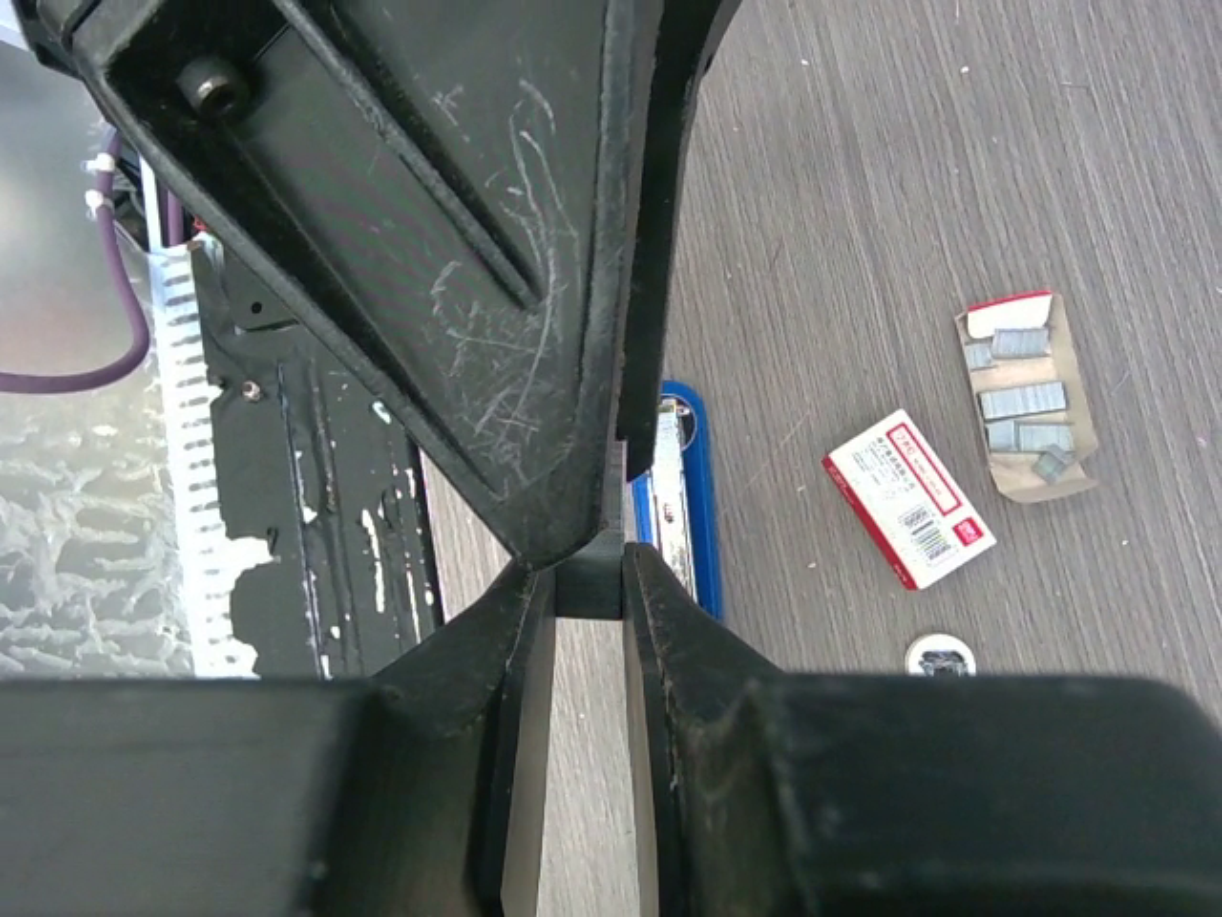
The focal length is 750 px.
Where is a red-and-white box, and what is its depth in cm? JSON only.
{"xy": [898, 486], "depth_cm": 31.6}
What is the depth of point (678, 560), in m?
0.314
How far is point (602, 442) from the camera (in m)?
0.105
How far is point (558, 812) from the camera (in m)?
0.341
